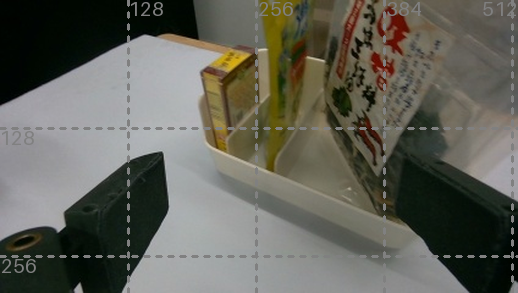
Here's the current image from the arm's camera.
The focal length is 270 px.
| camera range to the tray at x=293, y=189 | 23.9 cm. |
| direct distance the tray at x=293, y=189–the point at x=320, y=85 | 14.0 cm. |
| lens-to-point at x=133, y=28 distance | 149.9 cm. |
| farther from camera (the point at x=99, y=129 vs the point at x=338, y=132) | The point at x=99, y=129. |
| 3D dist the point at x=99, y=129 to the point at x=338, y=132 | 31.9 cm. |
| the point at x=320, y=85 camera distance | 31.4 cm. |
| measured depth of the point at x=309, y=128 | 32.7 cm. |
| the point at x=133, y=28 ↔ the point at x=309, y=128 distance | 154.4 cm. |
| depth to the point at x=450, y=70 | 14.0 cm. |
